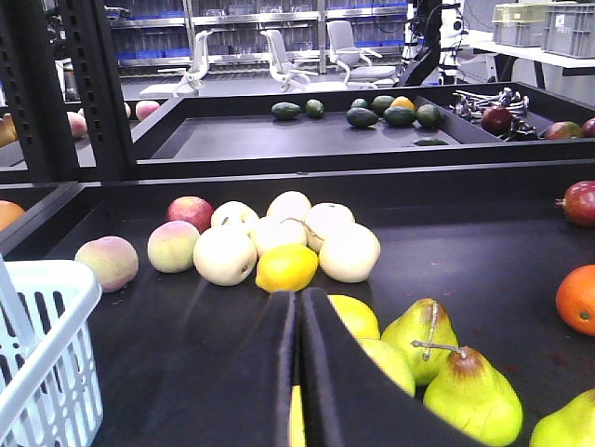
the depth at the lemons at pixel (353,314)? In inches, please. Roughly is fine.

19 inches

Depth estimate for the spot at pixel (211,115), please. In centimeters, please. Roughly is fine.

163 centimeters

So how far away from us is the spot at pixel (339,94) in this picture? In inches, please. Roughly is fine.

64 inches

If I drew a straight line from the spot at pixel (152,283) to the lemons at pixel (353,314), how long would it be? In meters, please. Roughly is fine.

0.32 meters

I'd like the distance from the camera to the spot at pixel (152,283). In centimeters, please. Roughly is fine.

66 centimeters

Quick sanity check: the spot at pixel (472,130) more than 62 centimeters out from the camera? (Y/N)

Y

